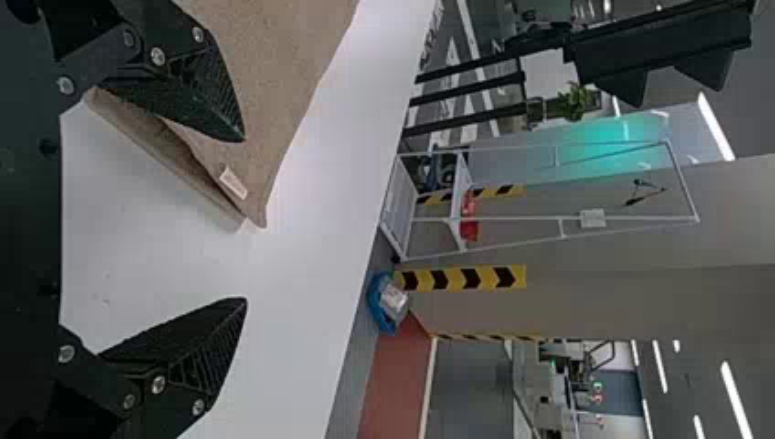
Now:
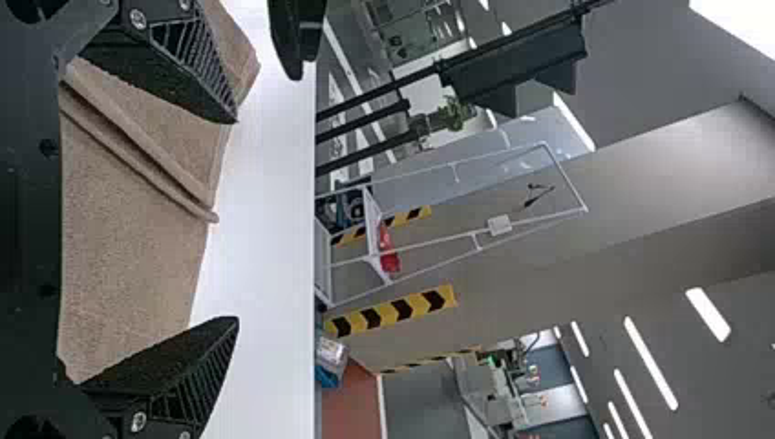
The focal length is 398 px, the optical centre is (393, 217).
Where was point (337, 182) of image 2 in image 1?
[435, 144]
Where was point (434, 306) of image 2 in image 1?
[503, 283]
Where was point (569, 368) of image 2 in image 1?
[640, 400]
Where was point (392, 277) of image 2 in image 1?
[467, 244]
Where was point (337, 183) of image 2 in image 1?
[435, 146]
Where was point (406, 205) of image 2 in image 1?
[499, 180]
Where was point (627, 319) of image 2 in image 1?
[725, 365]
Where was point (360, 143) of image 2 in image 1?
[468, 109]
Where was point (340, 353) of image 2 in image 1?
[403, 303]
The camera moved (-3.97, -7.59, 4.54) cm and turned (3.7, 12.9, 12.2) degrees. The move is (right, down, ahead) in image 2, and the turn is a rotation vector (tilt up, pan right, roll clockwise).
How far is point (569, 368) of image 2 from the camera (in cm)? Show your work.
In image 1: (640, 400)
Lens distortion: small
With the camera's turn undone = (640, 400) rotated by (-3.7, -12.9, -12.2) degrees = (566, 366)
Shift in x = 566 − 569 = -3 px, too small to triangulate
Depth by eye ≈ 1216.2 cm
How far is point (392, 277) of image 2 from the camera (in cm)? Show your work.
In image 1: (467, 244)
Lens distortion: small
With the camera's turn undone = (467, 244) rotated by (-3.7, -12.9, -12.2) degrees = (384, 263)
Shift in y = 263 − 277 = -14 px
Pixels from centre = 263 − 217 = 46 px
Depth = (focal length × move down − pixels from centre × move ahead) ÷ shift = (398 × (-7.59) − 46 × 4.54) ÷ (-14) = (-3020.82 − 208.84) ÷ (-14) = -3229.66 ÷ (-14) = 230.7 cm
